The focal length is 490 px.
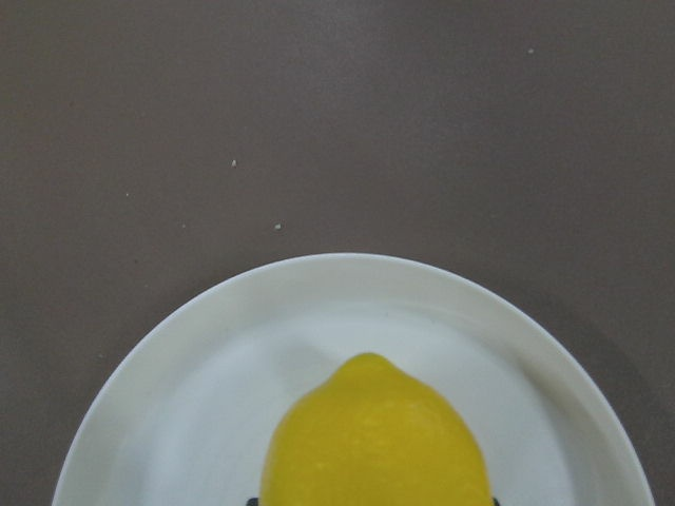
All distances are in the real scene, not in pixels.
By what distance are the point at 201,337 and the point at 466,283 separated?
0.091 meters

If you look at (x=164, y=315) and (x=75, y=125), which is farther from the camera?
(x=75, y=125)

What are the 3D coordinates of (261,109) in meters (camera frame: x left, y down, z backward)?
(0.031, -0.060, -0.200)

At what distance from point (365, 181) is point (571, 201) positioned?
0.077 m

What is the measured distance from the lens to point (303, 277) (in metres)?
0.167

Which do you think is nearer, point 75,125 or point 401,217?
point 401,217

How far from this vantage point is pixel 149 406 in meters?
0.165

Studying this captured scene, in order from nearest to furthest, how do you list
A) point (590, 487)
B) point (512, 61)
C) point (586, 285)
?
point (590, 487), point (586, 285), point (512, 61)

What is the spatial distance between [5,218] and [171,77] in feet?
0.292

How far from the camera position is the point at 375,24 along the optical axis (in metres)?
0.204

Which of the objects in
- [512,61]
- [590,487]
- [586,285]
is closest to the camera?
[590,487]

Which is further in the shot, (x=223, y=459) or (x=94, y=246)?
(x=94, y=246)

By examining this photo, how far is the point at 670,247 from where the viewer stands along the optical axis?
0.573ft

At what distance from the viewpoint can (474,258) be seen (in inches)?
7.07

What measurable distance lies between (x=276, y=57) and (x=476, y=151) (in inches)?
3.58

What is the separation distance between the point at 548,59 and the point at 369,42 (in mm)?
72

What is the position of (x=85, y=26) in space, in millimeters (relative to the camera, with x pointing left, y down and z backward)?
(112, -102, -217)

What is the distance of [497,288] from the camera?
17.6 cm

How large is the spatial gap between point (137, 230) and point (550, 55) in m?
0.178

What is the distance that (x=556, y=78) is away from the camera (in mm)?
192

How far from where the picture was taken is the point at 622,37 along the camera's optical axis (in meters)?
0.194

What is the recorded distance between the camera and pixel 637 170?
182 millimetres

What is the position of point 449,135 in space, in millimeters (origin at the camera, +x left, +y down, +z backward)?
(-44, -47, -191)
